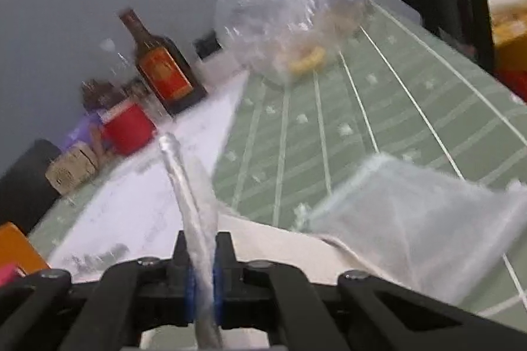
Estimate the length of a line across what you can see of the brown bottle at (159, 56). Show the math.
True size ~ 9.3 cm
Edges: (138, 70), (176, 46)
Apparent size = sqrt((176 - 138)**2 + (70 - 46)**2) = 45 px
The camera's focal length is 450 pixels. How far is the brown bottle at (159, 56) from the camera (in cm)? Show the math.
Distance from the camera = focal length * true size / apparent size = 450 * 9.3 / 45 = 93.0 cm
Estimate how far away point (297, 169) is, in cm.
40.7
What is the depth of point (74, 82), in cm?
114.5
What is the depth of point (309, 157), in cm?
41.3
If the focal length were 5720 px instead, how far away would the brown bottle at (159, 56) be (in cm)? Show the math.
Distance from the camera = focal length * true size / apparent size = 5720 * 9.3 / 45 = 1182.1 cm
